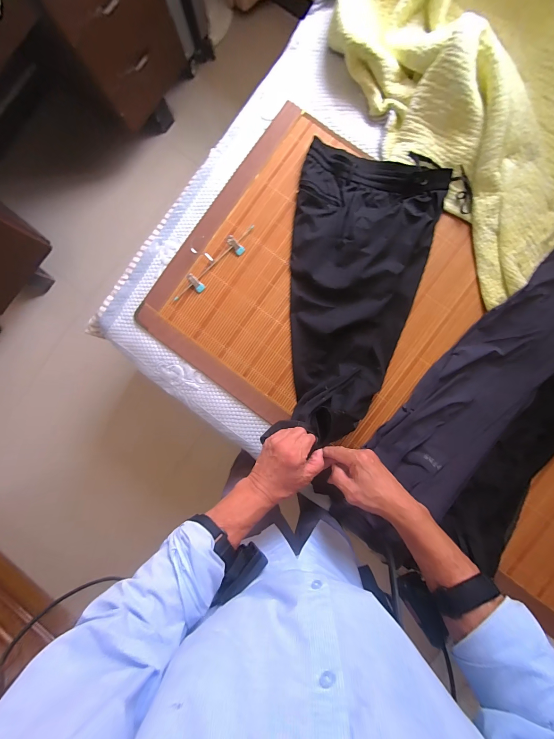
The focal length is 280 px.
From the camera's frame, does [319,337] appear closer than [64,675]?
No

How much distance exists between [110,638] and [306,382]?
0.60 meters

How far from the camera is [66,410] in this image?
1442 millimetres

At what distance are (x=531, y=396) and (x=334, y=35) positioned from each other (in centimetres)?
102.9

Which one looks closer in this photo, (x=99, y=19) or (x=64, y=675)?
(x=64, y=675)

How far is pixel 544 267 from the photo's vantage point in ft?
2.30

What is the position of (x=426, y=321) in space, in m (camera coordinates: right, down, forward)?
(0.395, -0.127, 0.749)

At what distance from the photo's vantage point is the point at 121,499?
5.119ft

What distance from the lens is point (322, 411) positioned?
0.47 metres

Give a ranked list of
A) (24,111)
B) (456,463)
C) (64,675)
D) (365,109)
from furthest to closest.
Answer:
(24,111)
(365,109)
(456,463)
(64,675)

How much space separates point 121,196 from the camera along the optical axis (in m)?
1.31

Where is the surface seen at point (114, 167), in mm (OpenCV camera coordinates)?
(-738, -918, 1287)

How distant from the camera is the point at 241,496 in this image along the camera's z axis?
0.41 m

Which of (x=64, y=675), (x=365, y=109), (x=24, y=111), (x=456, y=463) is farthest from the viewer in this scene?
(x=24, y=111)

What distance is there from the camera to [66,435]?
1457mm

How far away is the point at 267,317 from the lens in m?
0.79

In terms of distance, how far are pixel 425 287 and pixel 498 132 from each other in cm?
37.1

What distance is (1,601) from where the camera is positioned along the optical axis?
1.17 metres

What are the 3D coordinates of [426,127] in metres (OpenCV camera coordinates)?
(0.375, -0.609, 0.710)

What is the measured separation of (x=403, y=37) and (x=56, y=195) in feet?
4.84

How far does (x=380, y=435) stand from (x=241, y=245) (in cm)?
63.8

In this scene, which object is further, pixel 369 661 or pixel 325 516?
pixel 325 516

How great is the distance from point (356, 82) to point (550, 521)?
4.165 ft
